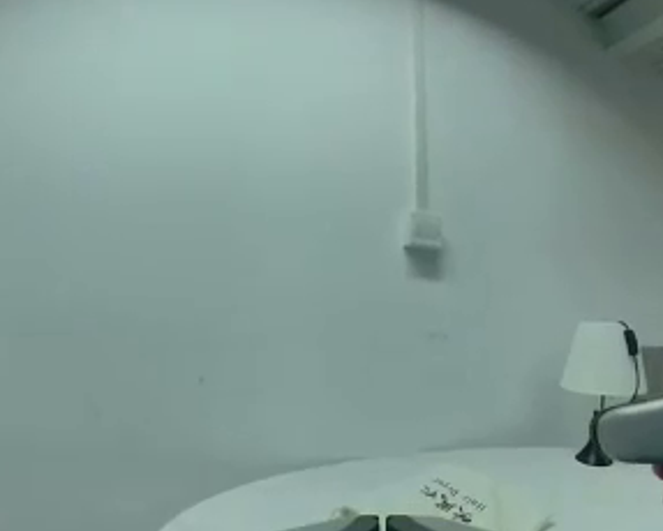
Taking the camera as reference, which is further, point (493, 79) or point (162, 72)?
point (493, 79)

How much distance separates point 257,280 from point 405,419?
19.44 inches

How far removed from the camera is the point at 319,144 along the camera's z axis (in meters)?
0.87

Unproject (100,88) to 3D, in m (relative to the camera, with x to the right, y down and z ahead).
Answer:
(-0.558, -0.448, 0.777)

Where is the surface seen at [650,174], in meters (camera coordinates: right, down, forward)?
(1.370, -0.489, 1.198)

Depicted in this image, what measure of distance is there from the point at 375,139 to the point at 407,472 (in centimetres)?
82.6

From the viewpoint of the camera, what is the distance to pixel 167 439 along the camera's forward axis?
0.68 metres

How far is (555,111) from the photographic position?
109.0cm

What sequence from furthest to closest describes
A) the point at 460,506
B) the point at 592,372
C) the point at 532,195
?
the point at 532,195 > the point at 592,372 > the point at 460,506

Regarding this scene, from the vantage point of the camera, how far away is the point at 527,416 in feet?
2.85

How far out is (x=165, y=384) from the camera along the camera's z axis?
701mm

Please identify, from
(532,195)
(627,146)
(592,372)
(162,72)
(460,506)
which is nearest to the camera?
(460,506)

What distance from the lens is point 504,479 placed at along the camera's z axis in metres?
0.60

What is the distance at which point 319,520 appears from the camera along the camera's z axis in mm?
491

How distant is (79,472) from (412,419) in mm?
811

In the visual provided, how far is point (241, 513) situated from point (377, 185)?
0.79 meters

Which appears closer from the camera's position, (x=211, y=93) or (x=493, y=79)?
(x=211, y=93)

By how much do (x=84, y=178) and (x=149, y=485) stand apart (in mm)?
703

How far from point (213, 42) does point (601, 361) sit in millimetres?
1215

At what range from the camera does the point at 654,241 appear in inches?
44.62

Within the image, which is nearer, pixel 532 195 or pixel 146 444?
pixel 146 444

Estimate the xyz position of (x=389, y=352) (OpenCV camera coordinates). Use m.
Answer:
(0.139, 0.209, 0.819)

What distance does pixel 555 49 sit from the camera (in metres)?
1.16
